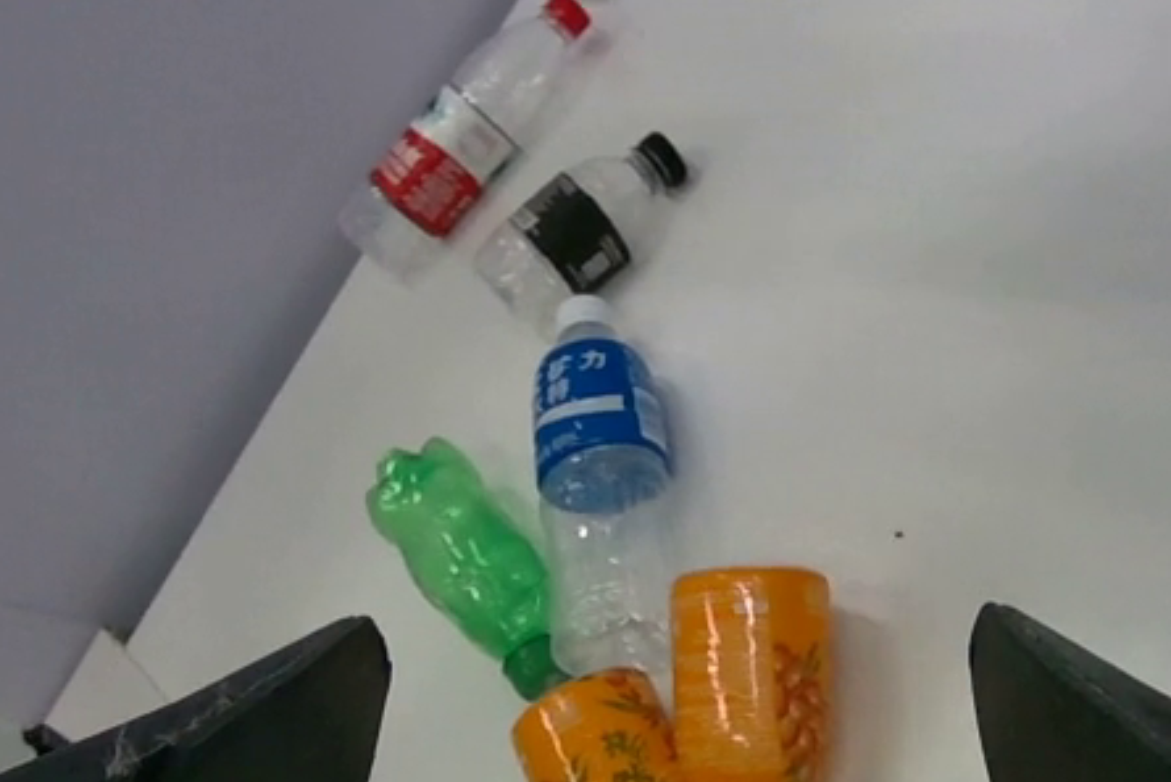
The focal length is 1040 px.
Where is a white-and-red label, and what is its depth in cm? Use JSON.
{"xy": [448, 156], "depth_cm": 70.1}
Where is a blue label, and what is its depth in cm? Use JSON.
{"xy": [593, 393], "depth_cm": 49.8}
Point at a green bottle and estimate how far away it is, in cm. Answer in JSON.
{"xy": [472, 559], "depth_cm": 51.5}
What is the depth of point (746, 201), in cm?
58.0
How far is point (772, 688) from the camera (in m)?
0.374
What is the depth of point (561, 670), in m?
0.491
